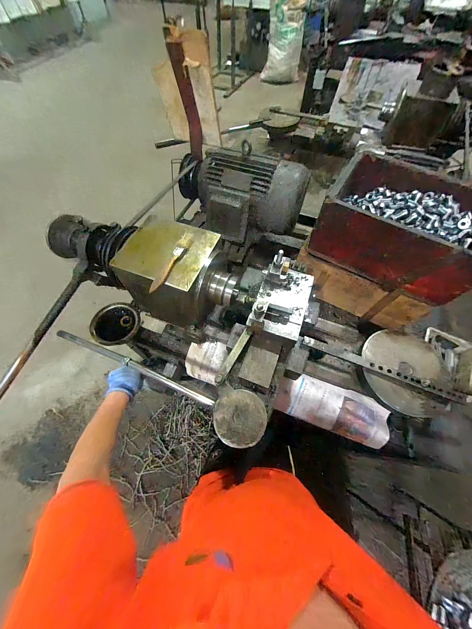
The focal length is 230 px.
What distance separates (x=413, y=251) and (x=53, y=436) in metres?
1.797

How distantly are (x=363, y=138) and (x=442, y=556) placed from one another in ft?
4.602

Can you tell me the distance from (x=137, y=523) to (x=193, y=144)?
1.598m

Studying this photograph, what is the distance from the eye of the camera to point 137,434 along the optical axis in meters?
1.195

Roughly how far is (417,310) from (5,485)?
188.0 centimetres

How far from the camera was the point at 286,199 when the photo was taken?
617mm

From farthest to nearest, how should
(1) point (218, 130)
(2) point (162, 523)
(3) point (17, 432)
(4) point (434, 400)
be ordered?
(3) point (17, 432) > (2) point (162, 523) > (1) point (218, 130) > (4) point (434, 400)

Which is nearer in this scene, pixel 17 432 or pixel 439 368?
pixel 439 368

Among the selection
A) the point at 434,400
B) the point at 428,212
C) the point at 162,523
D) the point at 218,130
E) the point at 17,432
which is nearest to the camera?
the point at 434,400

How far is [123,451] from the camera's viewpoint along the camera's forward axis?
1152 millimetres

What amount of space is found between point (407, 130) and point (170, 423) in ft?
5.455

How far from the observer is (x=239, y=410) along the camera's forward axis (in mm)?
434

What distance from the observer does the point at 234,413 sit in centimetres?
43.2

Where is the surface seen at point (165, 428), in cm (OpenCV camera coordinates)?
(-36.4, 59.2, 117.6)

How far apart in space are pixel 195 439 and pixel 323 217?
112.2cm

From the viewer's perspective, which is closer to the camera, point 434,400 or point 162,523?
point 434,400

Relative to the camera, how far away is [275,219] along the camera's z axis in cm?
66.1

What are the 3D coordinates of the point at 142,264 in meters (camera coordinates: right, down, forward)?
(-0.184, -0.099, 0.447)

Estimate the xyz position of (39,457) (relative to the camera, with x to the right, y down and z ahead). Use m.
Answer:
(-1.045, 0.762, 1.211)

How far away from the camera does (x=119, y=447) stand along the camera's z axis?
1152mm

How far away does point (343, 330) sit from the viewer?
553 millimetres

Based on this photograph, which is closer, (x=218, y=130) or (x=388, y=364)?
(x=388, y=364)

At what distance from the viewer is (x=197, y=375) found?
2.202 feet
